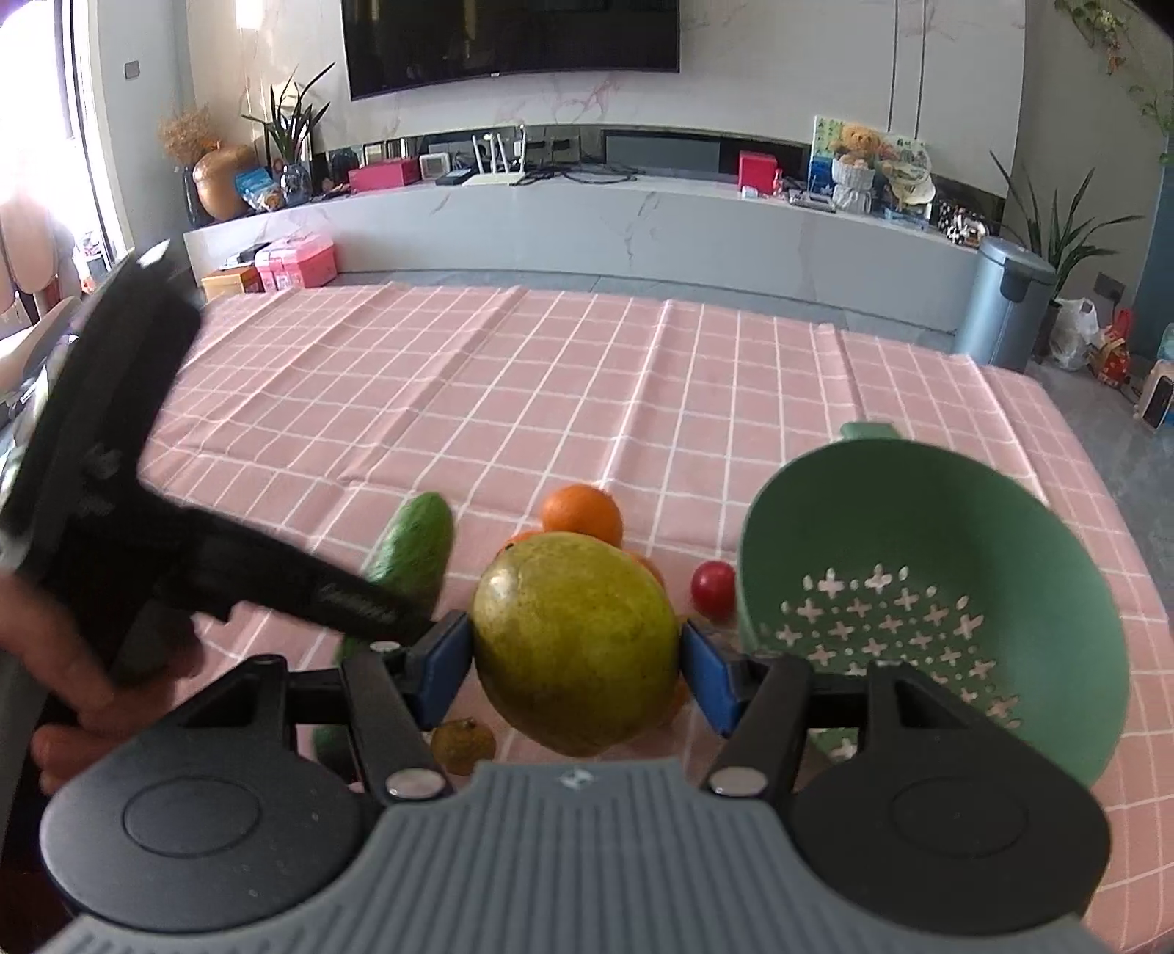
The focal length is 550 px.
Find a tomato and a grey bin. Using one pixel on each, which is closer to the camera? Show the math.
Tomato: at (715, 597), depth ≈ 26.0 cm
Grey bin: at (1012, 279), depth ≈ 100.4 cm
Comparison: 26.0 < 100.4
Closer: tomato
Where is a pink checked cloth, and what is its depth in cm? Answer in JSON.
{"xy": [312, 409], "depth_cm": 43.2}
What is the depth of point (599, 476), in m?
0.355
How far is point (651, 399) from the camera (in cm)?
41.9
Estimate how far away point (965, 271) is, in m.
1.296
